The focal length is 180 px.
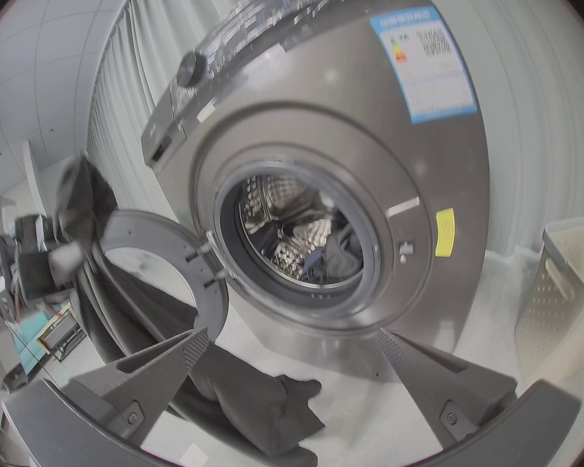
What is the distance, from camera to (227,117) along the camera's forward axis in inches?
8.59

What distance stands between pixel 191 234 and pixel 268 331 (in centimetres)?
35.9

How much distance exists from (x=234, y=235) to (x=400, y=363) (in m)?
0.389

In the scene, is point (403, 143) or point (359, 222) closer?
point (403, 143)

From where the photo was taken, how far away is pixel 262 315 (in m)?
0.461

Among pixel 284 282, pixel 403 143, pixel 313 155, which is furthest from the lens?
pixel 284 282

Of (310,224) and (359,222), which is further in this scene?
(310,224)

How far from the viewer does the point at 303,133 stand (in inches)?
7.76

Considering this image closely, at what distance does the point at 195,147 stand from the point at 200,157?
0.068ft

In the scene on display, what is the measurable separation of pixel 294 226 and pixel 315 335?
15.04 inches

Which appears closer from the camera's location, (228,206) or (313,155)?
(313,155)

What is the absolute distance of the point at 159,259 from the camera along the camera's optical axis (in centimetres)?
34.4

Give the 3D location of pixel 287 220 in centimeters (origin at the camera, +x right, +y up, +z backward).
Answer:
(-1.6, 4.6, -65.7)

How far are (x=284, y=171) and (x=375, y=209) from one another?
121 mm

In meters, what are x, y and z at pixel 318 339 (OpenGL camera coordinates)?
(0.065, -0.253, -0.391)

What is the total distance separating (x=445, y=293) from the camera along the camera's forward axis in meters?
0.194

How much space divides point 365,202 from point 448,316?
0.220 metres

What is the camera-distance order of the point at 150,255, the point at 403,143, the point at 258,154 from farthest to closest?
1. the point at 150,255
2. the point at 258,154
3. the point at 403,143

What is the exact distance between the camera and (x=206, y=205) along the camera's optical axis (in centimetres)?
35.5

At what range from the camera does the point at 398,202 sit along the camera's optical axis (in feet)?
0.599

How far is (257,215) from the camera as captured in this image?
0.646 meters

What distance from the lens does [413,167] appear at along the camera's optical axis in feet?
0.507

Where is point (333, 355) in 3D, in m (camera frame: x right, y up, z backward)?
(0.108, -0.312, -0.404)
